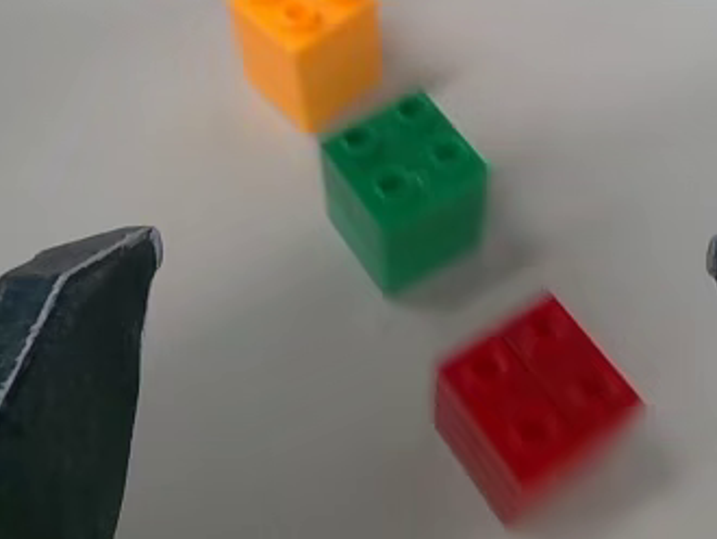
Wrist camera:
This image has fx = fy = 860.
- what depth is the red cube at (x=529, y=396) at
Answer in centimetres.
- Maybe 17.7 centimetres.
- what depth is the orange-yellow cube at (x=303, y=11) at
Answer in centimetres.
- Maybe 23.1 centimetres.
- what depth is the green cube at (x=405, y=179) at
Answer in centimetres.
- Maybe 20.4 centimetres.
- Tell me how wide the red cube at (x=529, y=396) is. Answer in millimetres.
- 39 millimetres or so.
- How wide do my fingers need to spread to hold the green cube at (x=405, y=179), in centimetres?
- My estimate is 4.2 centimetres.
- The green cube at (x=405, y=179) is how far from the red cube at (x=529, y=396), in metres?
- Around 0.058 metres.
